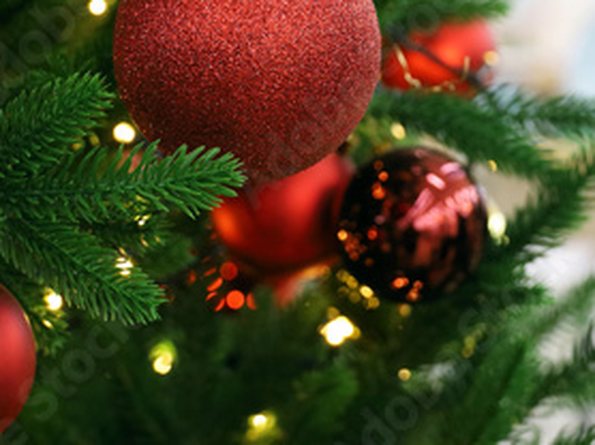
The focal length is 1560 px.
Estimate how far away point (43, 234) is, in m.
0.462
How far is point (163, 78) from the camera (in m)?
0.464
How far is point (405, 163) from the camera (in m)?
0.592
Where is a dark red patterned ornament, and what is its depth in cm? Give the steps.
Pixel: (249, 43)
Edges: (120, 3), (373, 86)
Apparent size = sqrt((373 - 120)^2 + (86 - 3)^2) = 266 px
Real size: about 7.9 cm
Depth = focal length * real size / apparent size = 1560 * 7.9 / 266 = 46.3 cm
